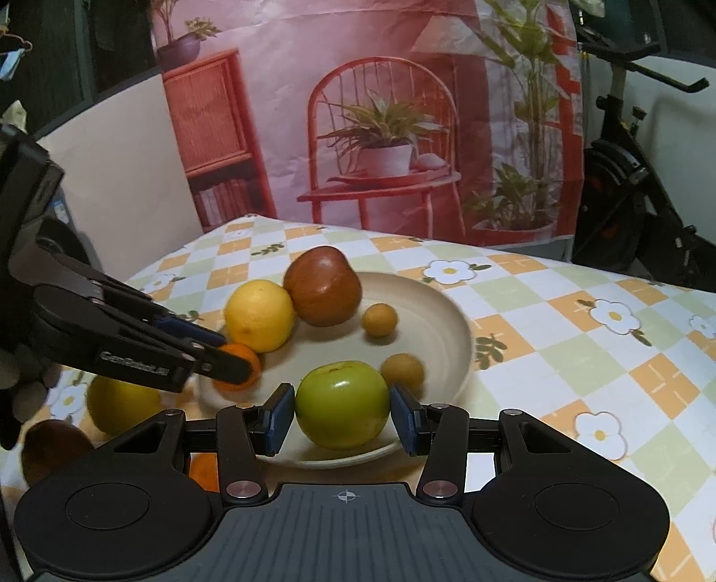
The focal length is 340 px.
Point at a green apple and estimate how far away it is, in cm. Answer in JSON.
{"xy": [343, 405], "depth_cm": 13.1}
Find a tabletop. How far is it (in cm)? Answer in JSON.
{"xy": [582, 358], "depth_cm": 20.1}
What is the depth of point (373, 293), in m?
0.297
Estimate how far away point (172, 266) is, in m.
0.478
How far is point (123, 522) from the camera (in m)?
0.039
